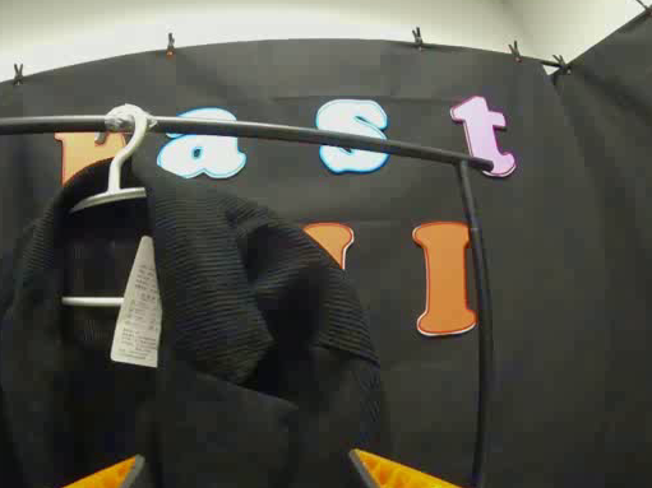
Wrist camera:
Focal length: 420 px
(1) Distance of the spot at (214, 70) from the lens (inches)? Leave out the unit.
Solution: 46.0
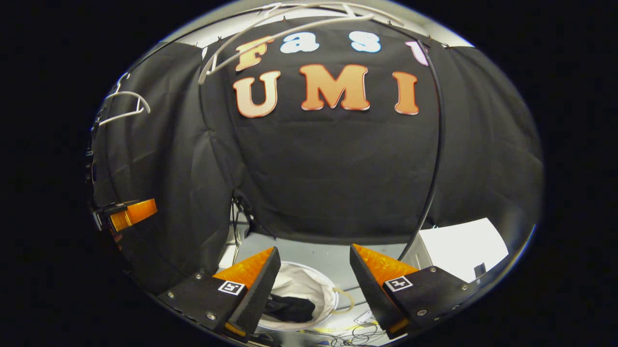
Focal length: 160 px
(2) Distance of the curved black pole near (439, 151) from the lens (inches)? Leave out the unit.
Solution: 12.6
